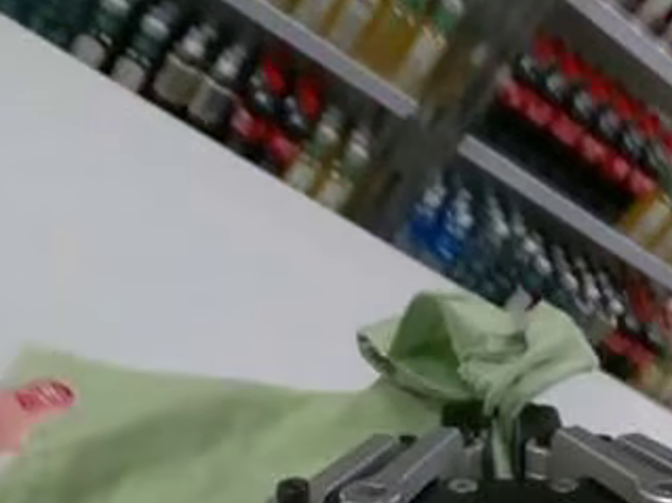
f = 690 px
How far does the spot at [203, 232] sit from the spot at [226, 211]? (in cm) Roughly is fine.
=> 4 cm
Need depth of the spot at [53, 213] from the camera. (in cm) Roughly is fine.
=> 41 cm
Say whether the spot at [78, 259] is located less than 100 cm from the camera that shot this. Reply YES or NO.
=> YES
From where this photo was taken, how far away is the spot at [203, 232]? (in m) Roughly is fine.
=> 0.48 m
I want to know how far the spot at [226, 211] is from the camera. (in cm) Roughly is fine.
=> 51 cm
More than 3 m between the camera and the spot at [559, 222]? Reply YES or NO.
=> NO
